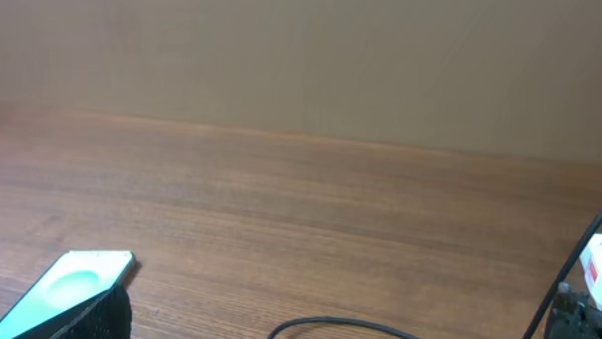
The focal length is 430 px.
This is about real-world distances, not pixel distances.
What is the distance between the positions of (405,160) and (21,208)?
1.496 ft

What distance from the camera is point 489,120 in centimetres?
56.6

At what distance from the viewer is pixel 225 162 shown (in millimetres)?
586

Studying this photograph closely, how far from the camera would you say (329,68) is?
1.985 ft

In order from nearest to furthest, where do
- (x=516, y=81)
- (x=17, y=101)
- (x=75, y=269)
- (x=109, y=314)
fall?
(x=109, y=314) → (x=75, y=269) → (x=516, y=81) → (x=17, y=101)

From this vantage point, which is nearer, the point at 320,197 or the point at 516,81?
the point at 320,197

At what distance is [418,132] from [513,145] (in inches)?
5.15

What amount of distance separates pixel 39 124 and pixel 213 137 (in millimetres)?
303

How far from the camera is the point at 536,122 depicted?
0.548 meters

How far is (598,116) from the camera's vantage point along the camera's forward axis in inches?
20.47

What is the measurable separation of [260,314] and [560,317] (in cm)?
28.5

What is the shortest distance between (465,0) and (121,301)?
53.3 centimetres

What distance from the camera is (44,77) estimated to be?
780mm

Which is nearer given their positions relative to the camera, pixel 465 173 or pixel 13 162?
pixel 465 173

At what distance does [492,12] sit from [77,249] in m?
0.525

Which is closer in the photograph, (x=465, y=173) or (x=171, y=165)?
(x=465, y=173)

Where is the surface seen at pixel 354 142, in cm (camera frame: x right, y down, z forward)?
(8.1, -3.9, 63.2)

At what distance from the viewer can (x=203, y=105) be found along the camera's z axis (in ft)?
2.302

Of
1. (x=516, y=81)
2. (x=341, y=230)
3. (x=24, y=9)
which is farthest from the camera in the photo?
(x=24, y=9)

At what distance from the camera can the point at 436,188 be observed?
0.509m

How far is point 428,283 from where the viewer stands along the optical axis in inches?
14.44

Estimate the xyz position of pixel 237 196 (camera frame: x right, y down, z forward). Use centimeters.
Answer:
(-7.1, 3.0, 51.0)

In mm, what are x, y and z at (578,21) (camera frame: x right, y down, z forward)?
(332, -176, 479)
